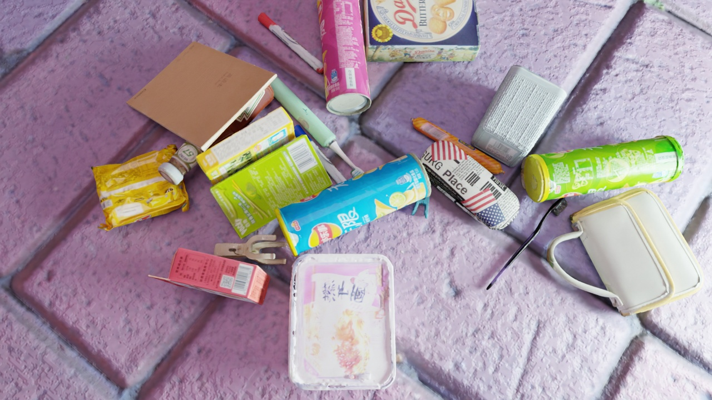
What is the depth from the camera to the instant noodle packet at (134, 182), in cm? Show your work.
Opposite edges: (101, 207), (185, 186)
True size across the line of sight ≈ 12.5 cm
Apparent size = sqrt((185 - 101)^2 + (207 - 186)^2) = 87 px
Focal length ≈ 510 px
Distance from the camera = focal length * true size / apparent size = 510 * 12.5 / 87 = 73.3 cm
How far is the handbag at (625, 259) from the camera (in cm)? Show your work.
Opposite edges: (556, 273), (670, 215)
True size across the line of sight ≈ 18.1 cm
Apparent size = sqrt((670 - 556)^2 + (273 - 215)^2) = 128 px
Distance from the camera = focal length * true size / apparent size = 510 * 18.1 / 128 = 72.1 cm
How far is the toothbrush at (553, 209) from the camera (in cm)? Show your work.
Opposite edges: (567, 202), (486, 289)
True size across the line of sight ≈ 17.4 cm
Apparent size = sqrt((567 - 486)^2 + (289 - 202)^2) = 119 px
Distance from the camera = focal length * true size / apparent size = 510 * 17.4 / 119 = 74.6 cm
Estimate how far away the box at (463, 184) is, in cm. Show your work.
Opposite edges: (425, 150), (513, 220)
True size across the line of sight ≈ 16.6 cm
Apparent size = sqrt((513 - 425)^2 + (220 - 150)^2) = 112 px
Distance from the camera = focal length * true size / apparent size = 510 * 16.6 / 112 = 75.6 cm
